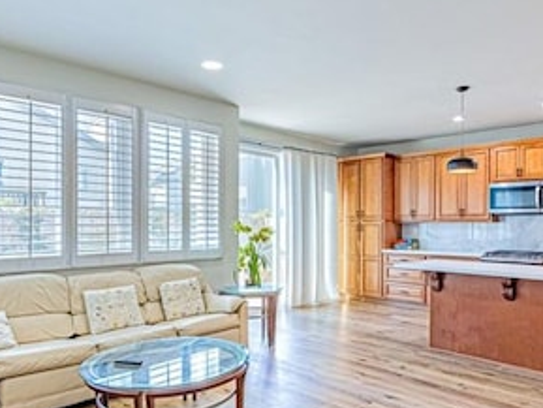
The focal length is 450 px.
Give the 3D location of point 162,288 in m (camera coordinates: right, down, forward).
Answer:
(-0.99, 0.81, 4.31)

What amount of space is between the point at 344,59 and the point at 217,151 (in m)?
1.95

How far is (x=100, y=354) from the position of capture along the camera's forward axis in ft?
10.4

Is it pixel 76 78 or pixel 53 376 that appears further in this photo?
pixel 76 78

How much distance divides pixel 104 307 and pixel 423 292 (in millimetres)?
4960

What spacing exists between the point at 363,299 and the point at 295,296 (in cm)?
135

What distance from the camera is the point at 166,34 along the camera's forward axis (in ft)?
11.5

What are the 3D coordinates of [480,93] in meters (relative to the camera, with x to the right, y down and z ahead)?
(2.28, -1.18, 4.81)

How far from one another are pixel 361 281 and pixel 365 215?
116cm

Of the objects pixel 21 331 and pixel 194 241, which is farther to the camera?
pixel 194 241

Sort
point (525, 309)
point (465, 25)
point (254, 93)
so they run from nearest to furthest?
point (465, 25) < point (525, 309) < point (254, 93)

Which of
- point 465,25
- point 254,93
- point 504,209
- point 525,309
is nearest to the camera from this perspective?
point 465,25

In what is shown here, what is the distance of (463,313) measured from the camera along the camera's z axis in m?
4.30

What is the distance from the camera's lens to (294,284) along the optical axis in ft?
23.2

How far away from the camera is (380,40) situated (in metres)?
3.48

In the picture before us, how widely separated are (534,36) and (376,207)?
14.9ft

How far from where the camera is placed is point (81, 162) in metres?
4.24

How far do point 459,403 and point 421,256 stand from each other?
417 cm

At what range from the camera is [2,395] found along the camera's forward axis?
9.78 feet

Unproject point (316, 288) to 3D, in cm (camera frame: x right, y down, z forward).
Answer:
(79, 141, 732)

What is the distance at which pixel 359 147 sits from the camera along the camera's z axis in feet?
27.8

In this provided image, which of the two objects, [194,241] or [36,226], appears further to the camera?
[194,241]

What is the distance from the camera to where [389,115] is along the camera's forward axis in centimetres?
598
